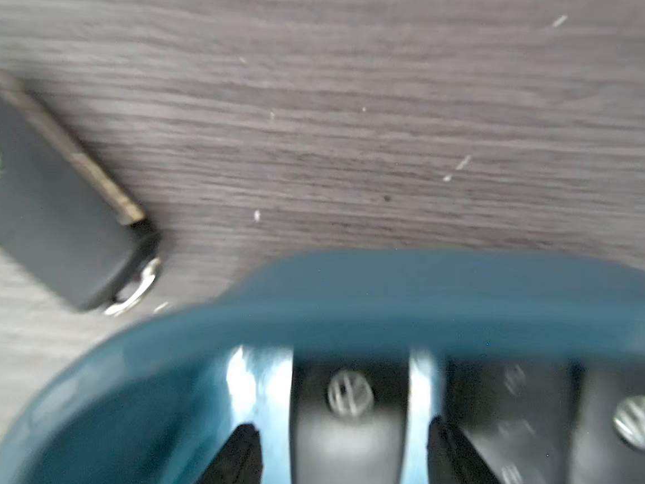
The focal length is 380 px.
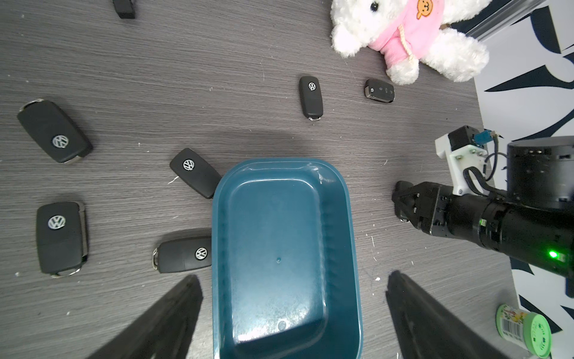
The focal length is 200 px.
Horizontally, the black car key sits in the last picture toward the left.
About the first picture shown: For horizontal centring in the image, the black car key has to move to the right.
